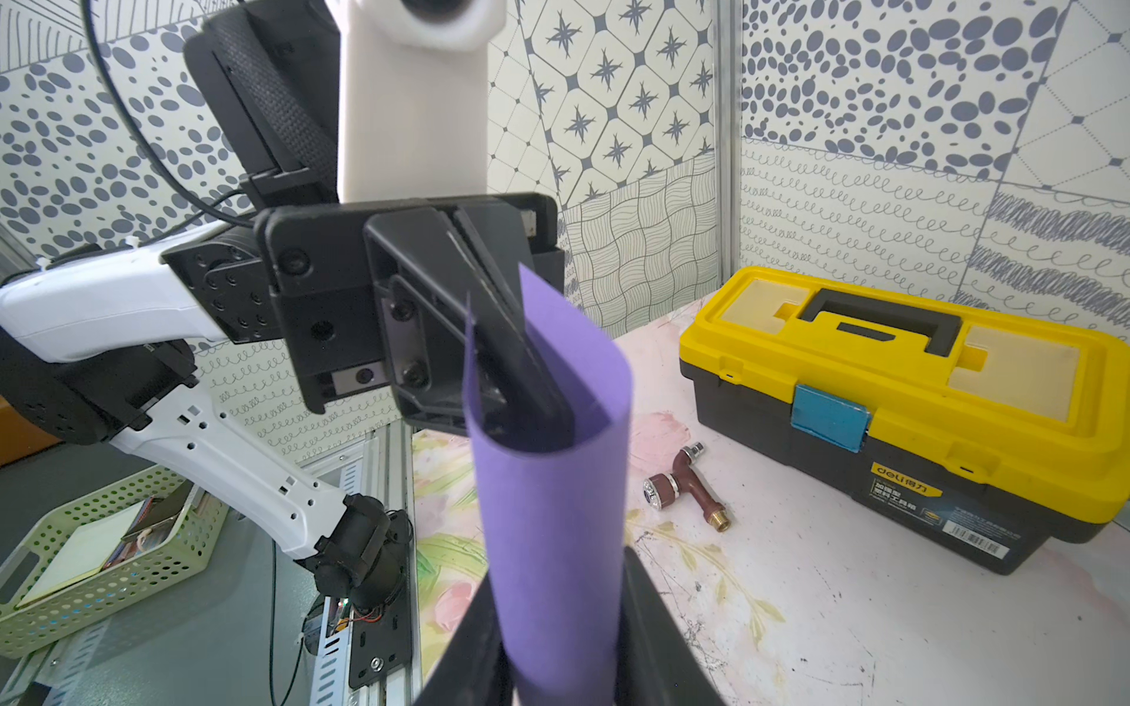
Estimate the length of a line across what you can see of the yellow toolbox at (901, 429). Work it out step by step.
True size ≈ 22.5 cm
Edge pixels: (885, 517), (927, 299)
Apparent size = sqrt((927 - 885)^2 + (517 - 299)^2) = 222 px
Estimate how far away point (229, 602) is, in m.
0.565
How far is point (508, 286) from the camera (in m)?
0.101
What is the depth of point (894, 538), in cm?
43.0
